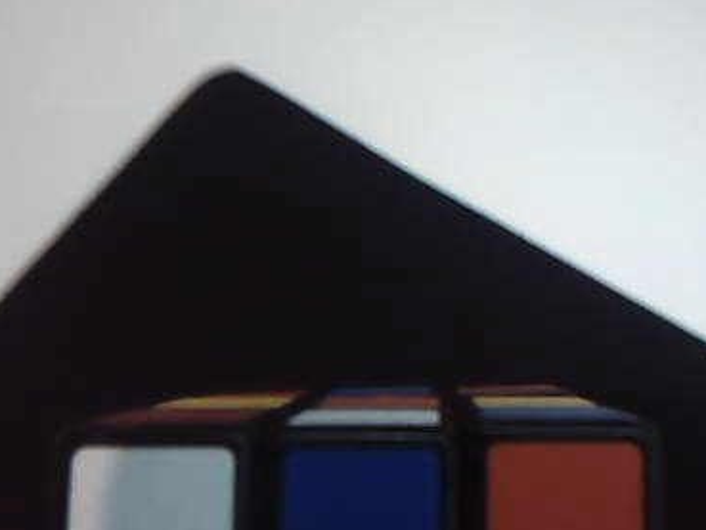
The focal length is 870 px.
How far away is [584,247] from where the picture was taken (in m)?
0.319

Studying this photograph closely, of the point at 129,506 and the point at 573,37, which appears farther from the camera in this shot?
the point at 573,37

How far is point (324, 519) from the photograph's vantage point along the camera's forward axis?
0.084 m

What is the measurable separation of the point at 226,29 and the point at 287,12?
0.090 ft

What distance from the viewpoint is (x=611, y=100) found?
1.126 feet

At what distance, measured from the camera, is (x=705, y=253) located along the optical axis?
0.309 m

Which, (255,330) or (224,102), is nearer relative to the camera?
(255,330)

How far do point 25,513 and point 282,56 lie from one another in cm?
20.5

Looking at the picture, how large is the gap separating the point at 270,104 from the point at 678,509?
225 millimetres

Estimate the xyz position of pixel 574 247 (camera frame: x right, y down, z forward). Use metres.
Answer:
(0.083, -0.007, 0.320)

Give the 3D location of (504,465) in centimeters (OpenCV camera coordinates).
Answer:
(1.5, 2.0, 8.3)

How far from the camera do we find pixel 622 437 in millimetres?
83

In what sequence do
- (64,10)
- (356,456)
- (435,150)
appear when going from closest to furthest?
(356,456) < (435,150) < (64,10)

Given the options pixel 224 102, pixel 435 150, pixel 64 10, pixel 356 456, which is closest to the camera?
pixel 356 456

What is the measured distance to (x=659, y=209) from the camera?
1.048ft

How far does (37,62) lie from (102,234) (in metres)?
0.097

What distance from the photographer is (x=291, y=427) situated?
0.085m

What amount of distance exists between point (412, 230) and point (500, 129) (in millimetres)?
57

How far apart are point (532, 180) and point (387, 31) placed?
97 millimetres

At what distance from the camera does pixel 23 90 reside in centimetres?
39.9

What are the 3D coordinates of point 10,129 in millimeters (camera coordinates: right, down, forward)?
(-142, -57, 392)

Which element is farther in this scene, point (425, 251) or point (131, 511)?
point (425, 251)

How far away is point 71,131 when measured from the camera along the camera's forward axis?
15.19 inches
